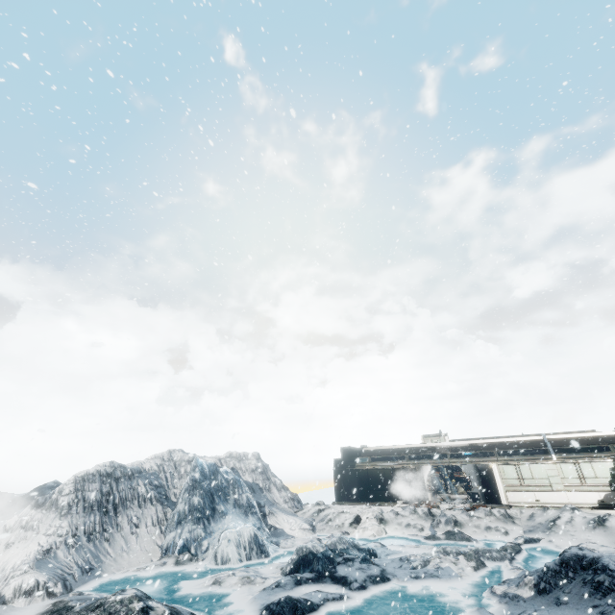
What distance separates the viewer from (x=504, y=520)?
65.2 ft

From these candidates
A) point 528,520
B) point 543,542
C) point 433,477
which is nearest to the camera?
point 543,542

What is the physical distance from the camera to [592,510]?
20.2m

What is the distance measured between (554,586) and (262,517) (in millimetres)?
18224

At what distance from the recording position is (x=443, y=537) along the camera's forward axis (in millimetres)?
18656

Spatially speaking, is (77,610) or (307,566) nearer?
(77,610)

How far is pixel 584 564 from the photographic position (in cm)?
1006

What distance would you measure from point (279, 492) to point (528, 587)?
2062cm

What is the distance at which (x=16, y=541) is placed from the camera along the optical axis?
50.8 ft

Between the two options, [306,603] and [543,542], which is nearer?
[306,603]

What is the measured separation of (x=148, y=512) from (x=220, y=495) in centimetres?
471

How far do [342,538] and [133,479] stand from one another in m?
15.1

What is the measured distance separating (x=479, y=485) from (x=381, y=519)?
8457 mm

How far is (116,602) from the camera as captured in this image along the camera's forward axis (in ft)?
33.0

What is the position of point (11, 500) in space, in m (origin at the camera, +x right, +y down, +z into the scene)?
(-39.83, 25.88, 41.31)

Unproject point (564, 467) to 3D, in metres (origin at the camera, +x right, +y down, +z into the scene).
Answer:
(18.18, 11.32, 21.75)

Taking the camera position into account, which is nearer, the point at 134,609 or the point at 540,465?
the point at 134,609

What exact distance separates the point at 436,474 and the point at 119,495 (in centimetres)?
2962

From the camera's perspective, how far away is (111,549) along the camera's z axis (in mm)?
16953

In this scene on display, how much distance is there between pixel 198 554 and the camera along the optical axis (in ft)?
55.9

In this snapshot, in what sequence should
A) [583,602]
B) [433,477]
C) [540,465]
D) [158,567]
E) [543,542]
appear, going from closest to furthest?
[583,602] → [158,567] → [543,542] → [540,465] → [433,477]

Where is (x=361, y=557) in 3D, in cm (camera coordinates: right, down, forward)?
(250, 1153, 1416)

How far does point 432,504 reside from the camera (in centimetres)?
2447
